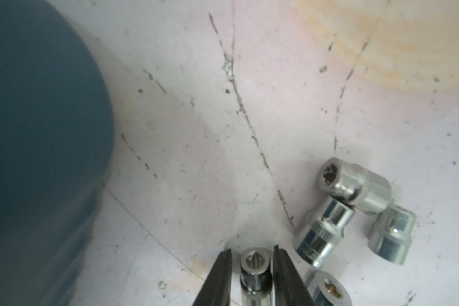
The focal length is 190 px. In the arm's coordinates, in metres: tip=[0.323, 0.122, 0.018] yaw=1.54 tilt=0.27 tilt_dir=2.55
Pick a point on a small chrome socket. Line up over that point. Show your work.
Small chrome socket: at (256, 284)
Going straight down, the gripper lands at: (251, 261)
Error right in the image ~ 0.001 m
Error up in the image ~ -0.003 m
Image right, in the arm's axes = (cos(yaw), sin(yaw)) = (cos(1.54), sin(1.54)) = (0.031, 1.000)
Image up, in the arm's axes = (-sin(yaw), cos(yaw)) = (-1.000, 0.031)
Move = error right * image right + error up * image up = 0.001 * (0.031, 1.000) + (-0.003) * (-1.000, 0.031) = (0.003, 0.001) m
New position = tip + move = (0.323, 0.122) + (0.003, 0.001) = (0.326, 0.123) m
Distance to move = sqrt(0.003**2 + 0.001**2) = 0.003 m
Lined up to begin with (within 0.02 m)? 0.003 < 0.02, so yes
